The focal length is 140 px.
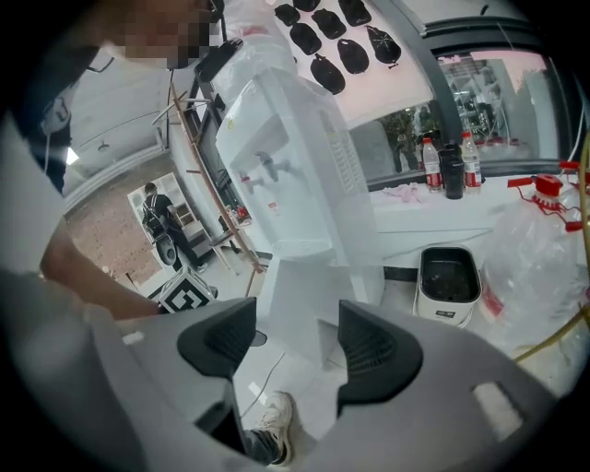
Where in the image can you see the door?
[304, 312]

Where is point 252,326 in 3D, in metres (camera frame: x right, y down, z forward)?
(-0.031, 0.063, 0.085)

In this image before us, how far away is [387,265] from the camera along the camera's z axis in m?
0.60

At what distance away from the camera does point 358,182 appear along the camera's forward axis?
371mm

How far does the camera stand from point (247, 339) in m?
0.08

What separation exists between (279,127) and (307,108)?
0.229 feet

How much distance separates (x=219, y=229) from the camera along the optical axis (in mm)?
2185

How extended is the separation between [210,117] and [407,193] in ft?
7.04

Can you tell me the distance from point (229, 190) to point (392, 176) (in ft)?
7.21

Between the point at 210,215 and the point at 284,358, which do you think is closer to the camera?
the point at 284,358

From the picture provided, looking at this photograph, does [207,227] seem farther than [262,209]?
Yes

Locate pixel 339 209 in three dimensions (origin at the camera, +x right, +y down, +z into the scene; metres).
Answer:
(0.086, -0.054, 0.280)

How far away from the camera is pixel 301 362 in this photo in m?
0.47

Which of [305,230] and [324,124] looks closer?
[324,124]

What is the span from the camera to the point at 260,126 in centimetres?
24.1

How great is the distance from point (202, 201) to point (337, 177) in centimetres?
252.4

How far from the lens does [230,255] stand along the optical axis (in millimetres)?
2192

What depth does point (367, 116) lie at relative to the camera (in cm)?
57.8
